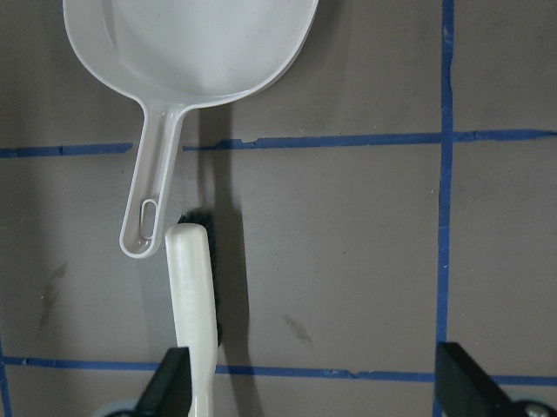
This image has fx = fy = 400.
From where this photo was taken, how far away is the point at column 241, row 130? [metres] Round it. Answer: Approx. 0.38 metres
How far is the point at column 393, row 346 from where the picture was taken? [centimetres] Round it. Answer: Approx. 39 centimetres
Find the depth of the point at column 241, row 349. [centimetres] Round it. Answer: Approx. 41 centimetres
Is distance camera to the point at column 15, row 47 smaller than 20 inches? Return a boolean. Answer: True
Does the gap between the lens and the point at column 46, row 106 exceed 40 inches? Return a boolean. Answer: False
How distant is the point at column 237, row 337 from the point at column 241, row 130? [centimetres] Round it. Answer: Approx. 21 centimetres
